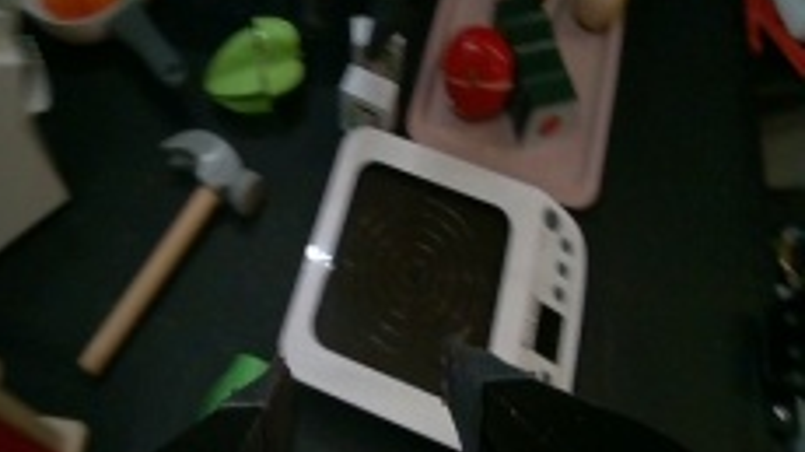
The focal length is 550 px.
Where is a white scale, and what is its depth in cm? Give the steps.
Position in the image: (435, 275)
Opposite edges: (308, 246), (576, 350)
Size in pixels = √((576 − 308)² + (350 − 246)²) = 287 px
Real size ≈ 18.3 cm
Depth = focal length × real size / size in pixels = 550 × 18.3 / 287 = 35.1 cm
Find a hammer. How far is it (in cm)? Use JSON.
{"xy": [180, 243], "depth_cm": 38.7}
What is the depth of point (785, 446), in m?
0.358
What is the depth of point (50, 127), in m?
0.426
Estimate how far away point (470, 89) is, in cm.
41.4
